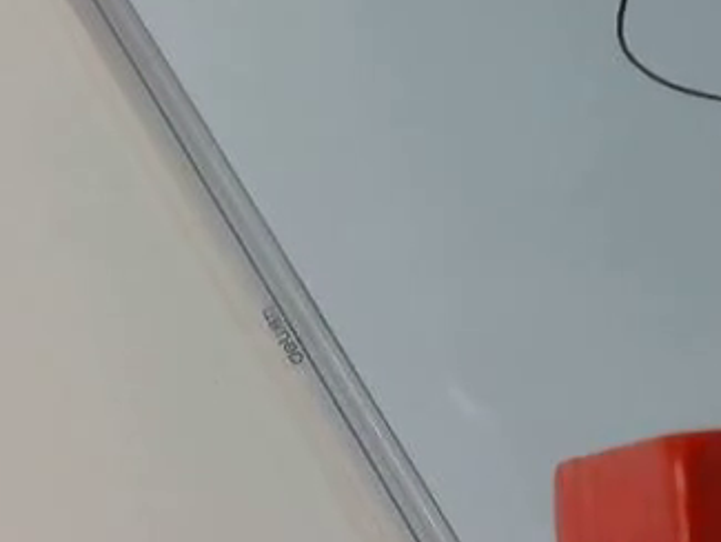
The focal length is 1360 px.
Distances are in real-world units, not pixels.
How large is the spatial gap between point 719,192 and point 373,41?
131mm

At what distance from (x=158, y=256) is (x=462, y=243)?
99 millimetres

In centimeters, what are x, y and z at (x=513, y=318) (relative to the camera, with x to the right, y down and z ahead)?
(4.9, 1.5, 43.0)

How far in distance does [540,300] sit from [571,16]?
0.112 metres

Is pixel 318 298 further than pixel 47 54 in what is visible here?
No

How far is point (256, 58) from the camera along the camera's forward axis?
47.6 centimetres

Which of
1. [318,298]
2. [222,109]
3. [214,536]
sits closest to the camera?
[214,536]

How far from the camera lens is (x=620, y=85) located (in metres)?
0.467

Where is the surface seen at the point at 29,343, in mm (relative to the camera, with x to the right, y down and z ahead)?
(-103, 23, 433)

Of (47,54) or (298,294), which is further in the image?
(47,54)

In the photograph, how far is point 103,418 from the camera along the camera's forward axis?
0.421 m

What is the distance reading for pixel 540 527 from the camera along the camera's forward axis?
15.76 inches

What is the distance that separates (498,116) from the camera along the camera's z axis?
0.463 meters

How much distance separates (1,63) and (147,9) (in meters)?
0.053

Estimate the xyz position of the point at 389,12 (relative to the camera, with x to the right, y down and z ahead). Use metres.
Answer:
(0.010, -0.092, 0.483)

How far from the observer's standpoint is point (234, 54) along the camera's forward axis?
0.477 meters

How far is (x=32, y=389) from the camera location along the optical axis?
16.76 inches

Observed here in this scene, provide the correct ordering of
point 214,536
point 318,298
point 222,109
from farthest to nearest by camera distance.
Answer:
1. point 222,109
2. point 318,298
3. point 214,536

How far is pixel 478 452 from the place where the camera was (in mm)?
411

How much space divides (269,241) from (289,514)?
9.1 cm

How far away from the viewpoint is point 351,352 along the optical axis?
0.426 metres

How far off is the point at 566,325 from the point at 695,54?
115mm
